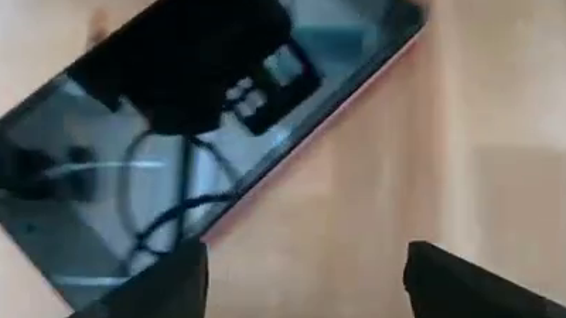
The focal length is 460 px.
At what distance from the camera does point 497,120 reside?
15.7cm

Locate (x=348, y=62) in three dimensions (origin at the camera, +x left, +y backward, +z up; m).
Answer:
(-0.023, -0.161, 0.033)

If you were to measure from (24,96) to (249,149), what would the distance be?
3.12 inches

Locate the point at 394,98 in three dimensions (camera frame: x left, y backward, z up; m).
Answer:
(-0.038, -0.159, 0.021)

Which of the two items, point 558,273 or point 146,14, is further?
point 146,14

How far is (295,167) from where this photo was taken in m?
0.148

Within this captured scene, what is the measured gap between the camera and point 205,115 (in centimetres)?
15.2

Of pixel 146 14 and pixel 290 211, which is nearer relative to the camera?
pixel 290 211

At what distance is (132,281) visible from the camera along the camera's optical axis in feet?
0.261

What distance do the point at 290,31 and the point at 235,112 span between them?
0.121 feet

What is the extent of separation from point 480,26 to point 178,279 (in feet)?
0.483

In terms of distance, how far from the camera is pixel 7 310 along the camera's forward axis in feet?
0.416

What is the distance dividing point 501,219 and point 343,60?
0.074m

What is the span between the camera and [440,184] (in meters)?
0.147

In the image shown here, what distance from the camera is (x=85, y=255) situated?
133 mm

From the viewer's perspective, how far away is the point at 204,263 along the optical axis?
0.099 metres
